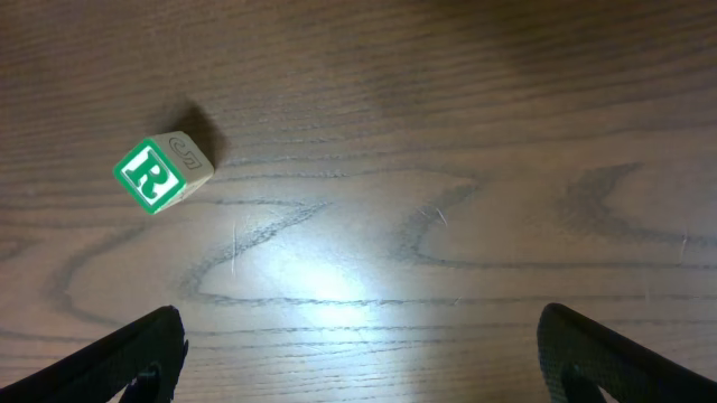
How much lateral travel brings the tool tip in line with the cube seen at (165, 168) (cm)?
Left: 9.3 centimetres
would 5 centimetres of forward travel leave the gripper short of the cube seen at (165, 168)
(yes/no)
Yes
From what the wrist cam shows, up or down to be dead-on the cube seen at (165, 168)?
Up
